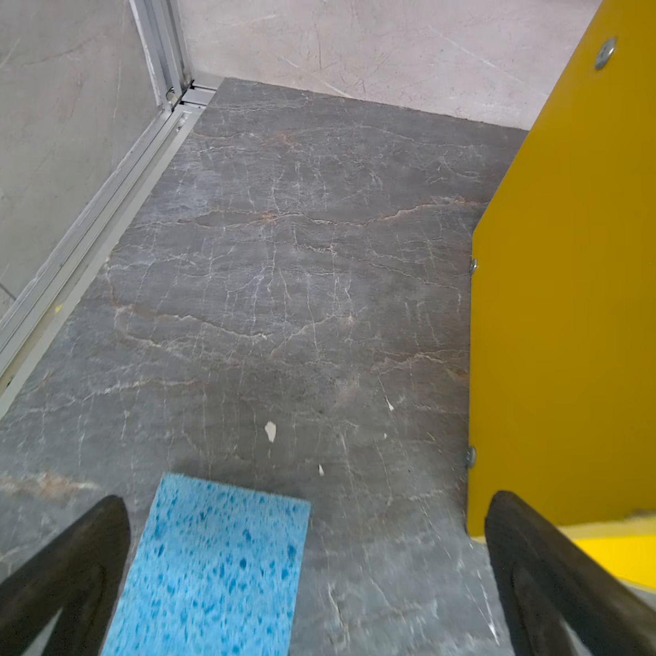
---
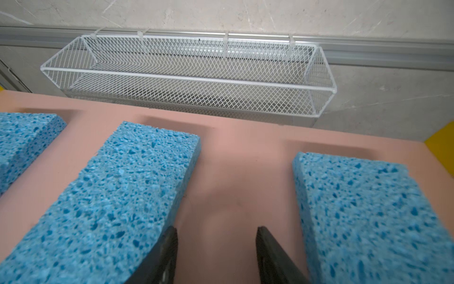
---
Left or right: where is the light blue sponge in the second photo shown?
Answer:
right
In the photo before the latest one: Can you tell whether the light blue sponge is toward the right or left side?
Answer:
left
